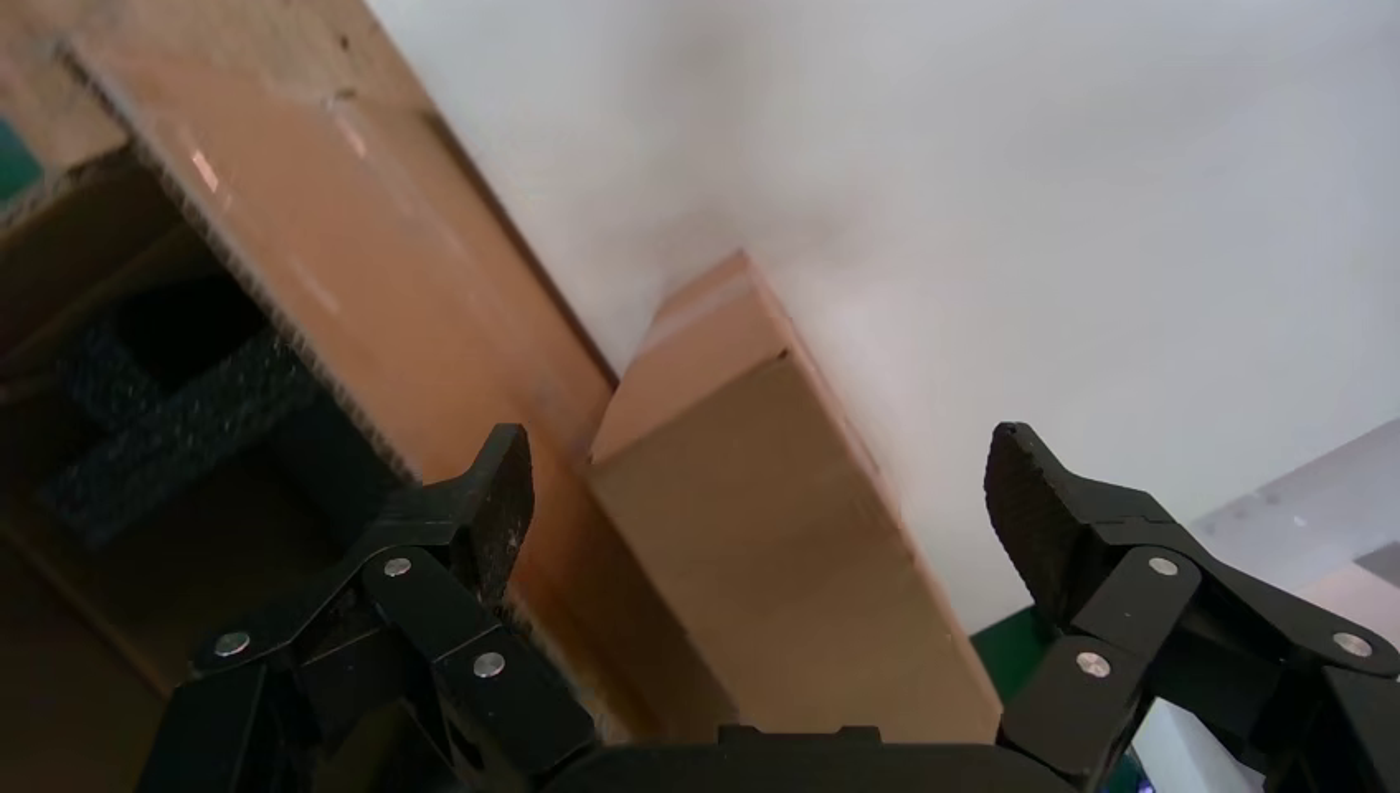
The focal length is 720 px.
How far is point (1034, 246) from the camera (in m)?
0.388
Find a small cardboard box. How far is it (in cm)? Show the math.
Pixel: (737, 478)
Opposite edges: (674, 611), (881, 487)
Size in pixels = sqrt((881 - 674)^2 + (611 - 487)^2) = 241 px
Physical size: about 5.5 cm
Depth = focal length * physical size / size in pixels = 720 * 5.5 / 241 = 16.4 cm
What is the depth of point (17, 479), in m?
0.364
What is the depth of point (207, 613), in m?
0.421
